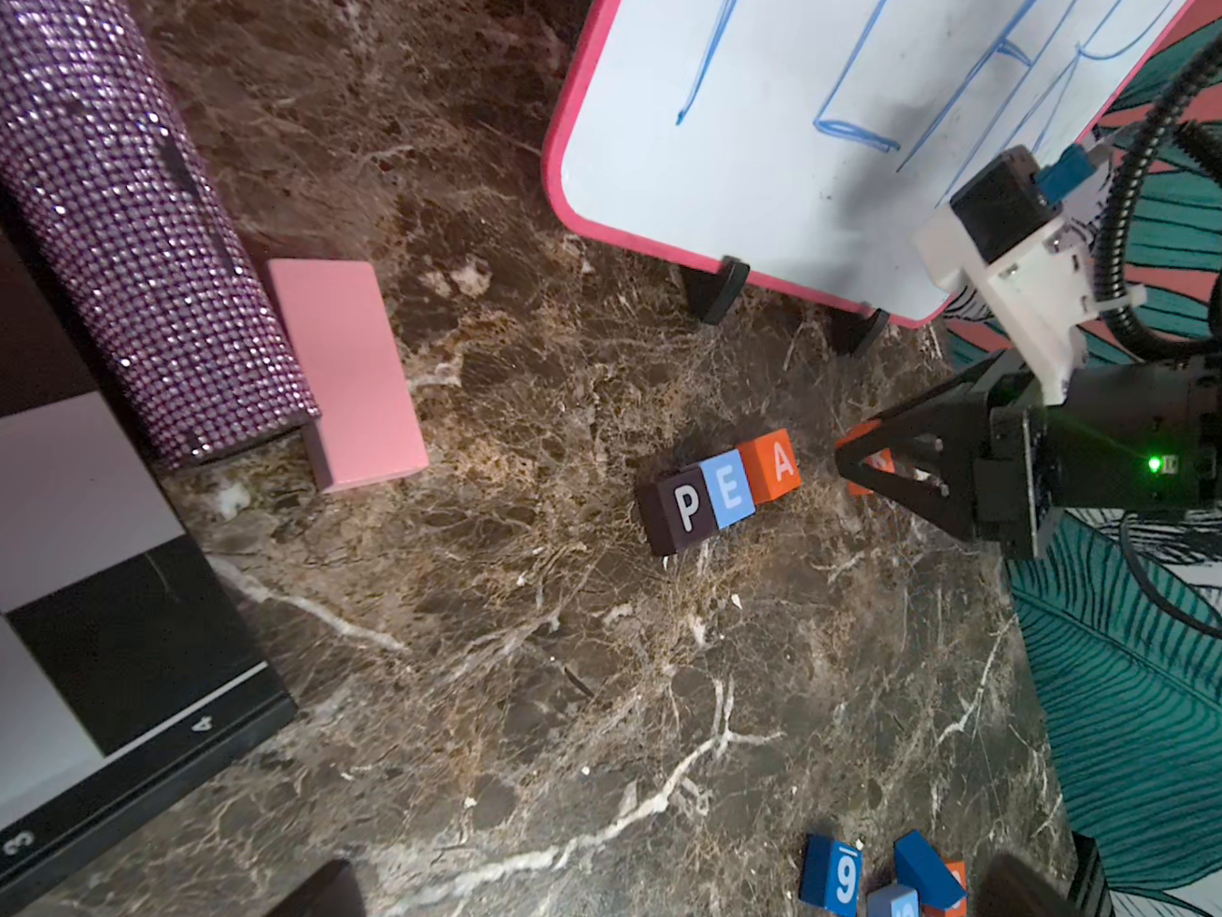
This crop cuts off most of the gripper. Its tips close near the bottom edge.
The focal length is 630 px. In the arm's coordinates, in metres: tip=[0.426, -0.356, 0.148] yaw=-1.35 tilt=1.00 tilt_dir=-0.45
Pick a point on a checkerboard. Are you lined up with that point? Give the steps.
Checkerboard: at (25, 670)
Spot straight below the gripper: (369, 804)
Error right in the image ~ -0.077 m
Error up in the image ~ 0.032 m
Image right, in the arm's axes = (cos(yaw), sin(yaw)) = (cos(-1.35), sin(-1.35)) = (0.219, -0.976)
Image up, in the arm's axes = (-sin(yaw), cos(yaw)) = (0.976, 0.219)
Move = error right * image right + error up * image up = -0.077 * (0.219, -0.976) + 0.032 * (0.976, 0.219) = (0.014, 0.082) m
Target = tip + move = (0.426, -0.356) + (0.014, 0.082) = (0.440, -0.274) m
Length of the move = sqrt(0.014**2 + 0.082**2) = 0.083 m
Lined up (within 0.02 m)? 0.083 >= 0.02, so no
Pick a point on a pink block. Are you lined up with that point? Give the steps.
Pink block: at (368, 444)
Spot straight below the gripper: (369, 804)
Error right in the image ~ -0.018 m
Error up in the image ~ 0.095 m
Image right, in the arm's axes = (cos(yaw), sin(yaw)) = (cos(-1.35), sin(-1.35)) = (0.219, -0.976)
Image up, in the arm's axes = (-sin(yaw), cos(yaw)) = (0.976, 0.219)
Move = error right * image right + error up * image up = -0.018 * (0.219, -0.976) + 0.095 * (0.976, 0.219) = (0.089, 0.038) m
Target = tip + move = (0.426, -0.356) + (0.089, 0.038) = (0.515, -0.318) m
Length of the move = sqrt(0.089**2 + 0.038**2) = 0.097 m
Lined up (within 0.02 m)? 0.097 >= 0.02, so no
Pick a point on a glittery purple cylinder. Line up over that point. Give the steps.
Glittery purple cylinder: at (44, 63)
Spot straight below the gripper: (369, 804)
Error right in the image ~ -0.094 m
Error up in the image ~ 0.143 m
Image right, in the arm's axes = (cos(yaw), sin(yaw)) = (cos(-1.35), sin(-1.35)) = (0.219, -0.976)
Image up, in the arm's axes = (-sin(yaw), cos(yaw)) = (0.976, 0.219)
Move = error right * image right + error up * image up = -0.094 * (0.219, -0.976) + 0.143 * (0.976, 0.219) = (0.119, 0.123) m
Target = tip + move = (0.426, -0.356) + (0.119, 0.123) = (0.545, -0.233) m
Length of the move = sqrt(0.119**2 + 0.123**2) = 0.171 m
Lined up before the move (within 0.02 m)? 0.171 >= 0.02, so no
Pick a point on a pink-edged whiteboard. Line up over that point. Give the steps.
Pink-edged whiteboard: at (772, 124)
Spot straight below the gripper: (369, 804)
Error right in the image ~ 0.098 m
Error up in the image ~ 0.234 m
Image right, in the arm's axes = (cos(yaw), sin(yaw)) = (cos(-1.35), sin(-1.35)) = (0.219, -0.976)
Image up, in the arm's axes = (-sin(yaw), cos(yaw)) = (0.976, 0.219)
Move = error right * image right + error up * image up = 0.098 * (0.219, -0.976) + 0.234 * (0.976, 0.219) = (0.250, -0.044) m
Target = tip + move = (0.426, -0.356) + (0.250, -0.044) = (0.676, -0.400) m
Length of the move = sqrt(0.250**2 + (-0.044)**2) = 0.254 m
Lined up before the move (within 0.02 m)? 0.254 >= 0.02, so no
